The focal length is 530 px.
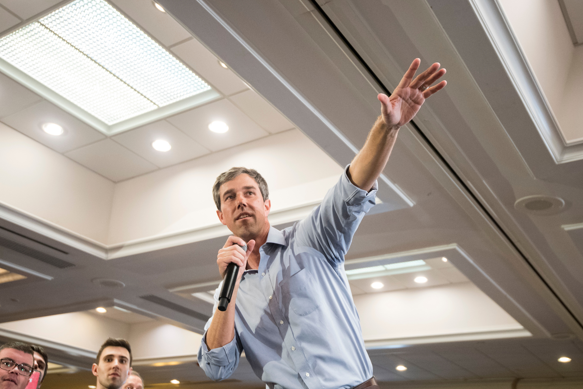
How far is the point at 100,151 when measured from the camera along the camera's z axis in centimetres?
528

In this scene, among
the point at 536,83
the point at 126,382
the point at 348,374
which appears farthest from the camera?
the point at 126,382

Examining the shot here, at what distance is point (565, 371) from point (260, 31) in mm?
8579

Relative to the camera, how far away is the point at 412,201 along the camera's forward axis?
13.7ft

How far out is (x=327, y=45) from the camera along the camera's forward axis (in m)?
2.74

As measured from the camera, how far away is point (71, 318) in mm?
9684

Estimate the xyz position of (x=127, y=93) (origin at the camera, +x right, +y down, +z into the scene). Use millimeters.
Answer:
(-1390, -856, 4495)

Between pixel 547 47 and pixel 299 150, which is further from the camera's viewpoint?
pixel 299 150

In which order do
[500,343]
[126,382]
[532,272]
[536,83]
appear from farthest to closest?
[500,343] → [532,272] → [126,382] → [536,83]

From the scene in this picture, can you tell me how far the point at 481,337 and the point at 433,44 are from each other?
566 cm

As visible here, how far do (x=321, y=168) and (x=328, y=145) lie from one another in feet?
3.24

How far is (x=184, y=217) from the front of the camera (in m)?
5.22

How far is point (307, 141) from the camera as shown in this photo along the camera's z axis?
4.79m

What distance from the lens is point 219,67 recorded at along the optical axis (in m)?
4.10

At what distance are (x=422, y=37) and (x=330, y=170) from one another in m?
2.00

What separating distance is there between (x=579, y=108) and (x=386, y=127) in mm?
2714

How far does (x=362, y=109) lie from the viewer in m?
3.23

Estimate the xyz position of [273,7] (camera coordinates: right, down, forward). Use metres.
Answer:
(-0.09, -0.91, 2.55)

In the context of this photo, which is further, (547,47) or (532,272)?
(532,272)

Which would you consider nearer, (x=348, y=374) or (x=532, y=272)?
(x=348, y=374)

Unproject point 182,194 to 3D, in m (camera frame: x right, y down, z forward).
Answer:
(-1.10, 0.00, 5.33)

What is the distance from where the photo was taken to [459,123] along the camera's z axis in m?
3.25

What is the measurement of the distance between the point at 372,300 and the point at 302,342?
7.09m
